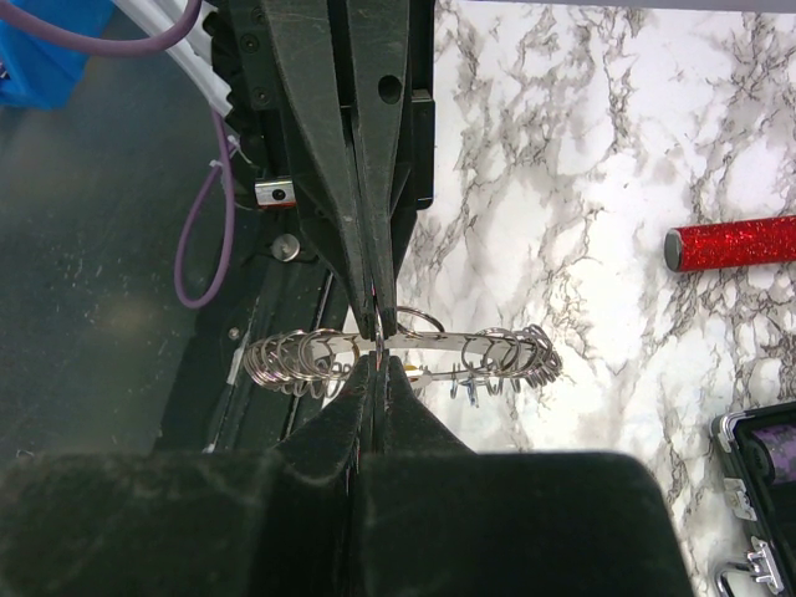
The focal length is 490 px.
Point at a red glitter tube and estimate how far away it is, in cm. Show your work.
Location: (753, 241)
Edge pixels: (728, 223), (733, 266)
Span in the image = sqrt((733 - 728)^2 + (266 - 223)^2) = 43 px
Real span: about 3.6 cm
Depth = focal length * real span / span in the image = 490 * 3.6 / 43 = 41.0 cm
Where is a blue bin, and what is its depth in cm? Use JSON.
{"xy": [40, 74], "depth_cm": 57.2}
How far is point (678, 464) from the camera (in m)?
0.392
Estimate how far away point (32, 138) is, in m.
0.612
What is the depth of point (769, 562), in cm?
33.3
